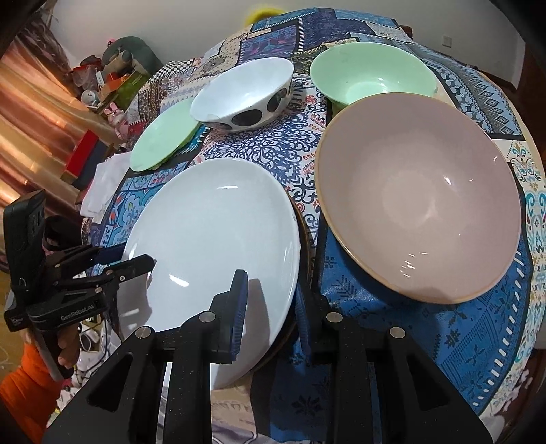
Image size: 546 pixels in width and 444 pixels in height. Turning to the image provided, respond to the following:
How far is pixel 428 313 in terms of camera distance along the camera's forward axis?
99mm

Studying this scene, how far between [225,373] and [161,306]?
0.298 ft

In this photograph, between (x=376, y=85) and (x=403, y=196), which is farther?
(x=376, y=85)

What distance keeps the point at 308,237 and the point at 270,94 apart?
14.6 centimetres

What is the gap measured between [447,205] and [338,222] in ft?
0.336

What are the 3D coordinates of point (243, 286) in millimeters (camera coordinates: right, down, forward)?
(-13, 31, 107)

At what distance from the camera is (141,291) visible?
17.5 cm

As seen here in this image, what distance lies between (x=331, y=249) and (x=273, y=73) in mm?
244

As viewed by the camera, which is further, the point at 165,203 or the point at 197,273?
the point at 165,203

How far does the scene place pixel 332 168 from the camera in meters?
0.129

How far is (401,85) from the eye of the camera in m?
0.174

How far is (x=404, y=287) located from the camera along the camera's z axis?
3.33 inches

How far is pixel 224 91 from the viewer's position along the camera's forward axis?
26.4 centimetres

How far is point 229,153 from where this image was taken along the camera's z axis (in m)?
0.217

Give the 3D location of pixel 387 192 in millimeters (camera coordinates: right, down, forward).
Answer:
(94, -27, 145)

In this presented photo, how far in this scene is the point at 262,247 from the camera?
5.54 inches

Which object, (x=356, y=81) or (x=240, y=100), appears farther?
(x=240, y=100)
